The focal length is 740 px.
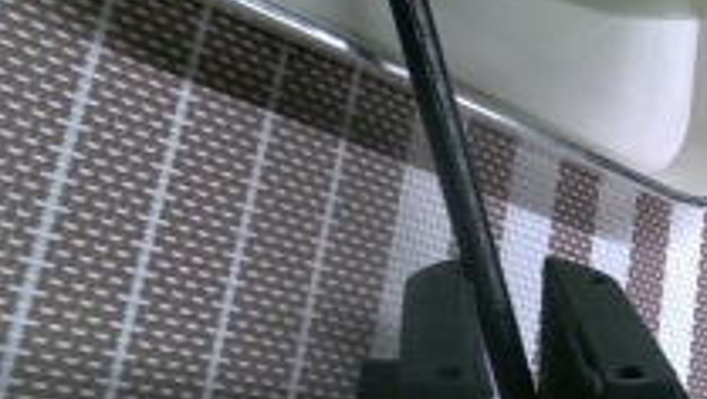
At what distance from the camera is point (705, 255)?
161 millimetres

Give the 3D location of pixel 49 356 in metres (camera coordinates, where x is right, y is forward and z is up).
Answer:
(-0.039, 0.097, -0.020)

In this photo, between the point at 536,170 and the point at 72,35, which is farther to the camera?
the point at 536,170

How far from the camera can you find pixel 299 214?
0.381 ft

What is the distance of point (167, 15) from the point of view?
112 mm

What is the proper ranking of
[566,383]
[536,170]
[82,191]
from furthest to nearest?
[536,170]
[82,191]
[566,383]

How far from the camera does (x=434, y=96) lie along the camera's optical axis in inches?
3.43

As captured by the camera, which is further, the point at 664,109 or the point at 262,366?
the point at 664,109

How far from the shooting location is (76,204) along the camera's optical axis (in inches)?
4.01

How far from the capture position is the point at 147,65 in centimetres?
11.0

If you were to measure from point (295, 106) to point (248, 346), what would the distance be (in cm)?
3.8

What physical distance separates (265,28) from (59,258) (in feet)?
0.15

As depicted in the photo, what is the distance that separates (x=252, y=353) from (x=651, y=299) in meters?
0.09

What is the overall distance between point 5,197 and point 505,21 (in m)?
0.09

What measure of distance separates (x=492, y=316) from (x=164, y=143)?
5.3 centimetres

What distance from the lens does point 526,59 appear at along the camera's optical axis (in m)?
0.14

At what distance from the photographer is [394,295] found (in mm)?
122

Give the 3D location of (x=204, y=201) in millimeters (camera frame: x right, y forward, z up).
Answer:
(-21, 110, -1)

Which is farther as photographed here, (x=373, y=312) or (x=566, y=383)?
(x=373, y=312)

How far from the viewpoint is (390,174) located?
125 mm

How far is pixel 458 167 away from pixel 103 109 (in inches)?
1.98

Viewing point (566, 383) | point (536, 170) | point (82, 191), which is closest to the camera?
point (566, 383)

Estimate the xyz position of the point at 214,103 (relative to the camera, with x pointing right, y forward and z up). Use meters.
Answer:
(-0.020, 0.113, 0.014)
